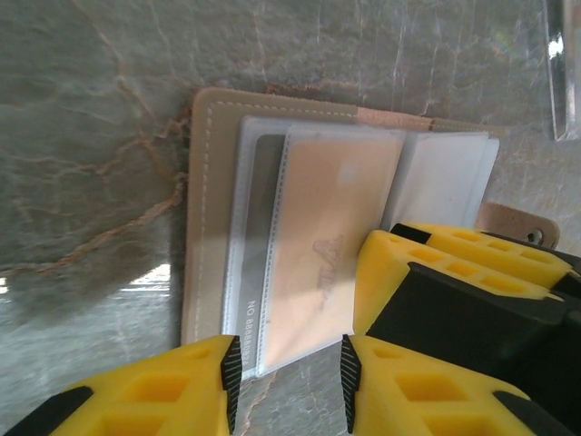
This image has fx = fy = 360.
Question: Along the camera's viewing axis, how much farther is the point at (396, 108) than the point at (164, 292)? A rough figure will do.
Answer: 3 cm.

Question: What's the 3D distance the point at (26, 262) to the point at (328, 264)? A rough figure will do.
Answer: 9 cm.

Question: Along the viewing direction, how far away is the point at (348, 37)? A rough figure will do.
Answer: 11 cm.

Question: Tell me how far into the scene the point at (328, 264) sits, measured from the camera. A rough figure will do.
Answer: 14 cm.

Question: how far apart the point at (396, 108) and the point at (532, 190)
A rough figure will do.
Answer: 16 cm.

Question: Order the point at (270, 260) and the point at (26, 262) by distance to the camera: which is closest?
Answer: The point at (26, 262).

